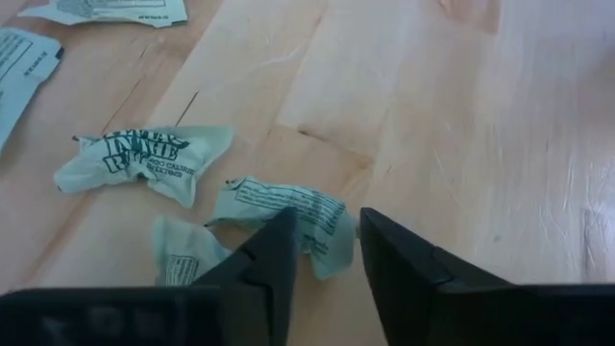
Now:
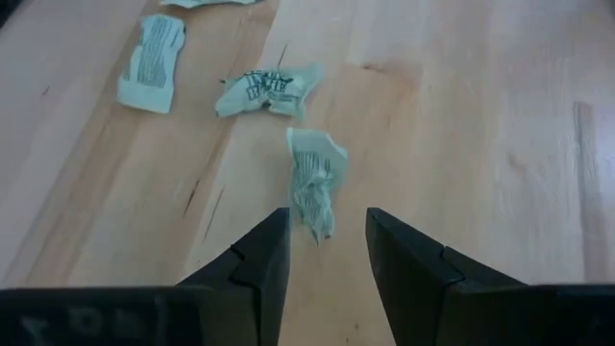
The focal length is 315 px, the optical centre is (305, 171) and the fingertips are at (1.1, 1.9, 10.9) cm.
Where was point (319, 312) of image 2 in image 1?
out of view
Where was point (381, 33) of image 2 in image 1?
[334, 86]
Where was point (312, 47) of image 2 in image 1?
[235, 97]
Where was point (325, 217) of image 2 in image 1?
out of view
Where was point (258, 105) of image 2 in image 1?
[126, 179]
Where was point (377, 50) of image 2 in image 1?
[323, 110]
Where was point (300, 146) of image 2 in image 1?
[172, 247]
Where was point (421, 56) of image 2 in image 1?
[381, 124]
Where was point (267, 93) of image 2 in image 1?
[146, 162]
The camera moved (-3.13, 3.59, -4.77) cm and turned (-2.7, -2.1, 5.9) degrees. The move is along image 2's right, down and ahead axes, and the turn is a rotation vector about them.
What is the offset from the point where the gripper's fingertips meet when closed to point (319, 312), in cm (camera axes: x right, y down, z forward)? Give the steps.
Same point in image 1: out of view, so can't triangulate
Estimated depth ≈ 12.8 cm
Right of the camera = (x − centre x) × depth / focal length = (319 − 305) × 12.8 / 315 = 0.6 cm
Down from the camera = (y − centre y) × depth / focal length = (312 − 171) × 12.8 / 315 = 5.7 cm
Offset = (right, down, depth) − fingertips = (0.6, 5.7, 12.8) − (1.1, 1.9, 10.9) = (-0.5, 3.8, 1.9) cm
If I closed now, would that point be between the fingertips? no
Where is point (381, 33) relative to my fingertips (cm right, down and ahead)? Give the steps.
Same point in image 1: (334, 86)
Lens distortion: small
Corrected for the turn = (334, 86) rotated by (2.7, 2.1, -5.9) degrees = (336, 66)
Disparity in x = 336 − 381 = -45 px
Pixels from centre = 336 − 305 = 31 px
Depth = (focal length × move right − pixels from centre × move ahead) / disparity = (315 × (-3.13) − 31 × (-4.77)) / (-45) = (-985.95 − (-147.87)) / (-45) = -838.08 / (-45) = 18.6 cm
Right of the camera = (x − centre x) × depth / focal length = (381 − 305) × 18.6 / 315 = 4.5 cm
Down from the camera = (y − centre y) × depth / focal length = (33 − 171) × 18.6 / 315 = -8.1 cm
Offset = (right, down, depth) − fingertips = (4.5, -8.1, 18.6) − (1.1, 1.9, 10.9) = (3.4, -10.0, 7.7) cm
If I closed now, would that point be between the fingertips? no
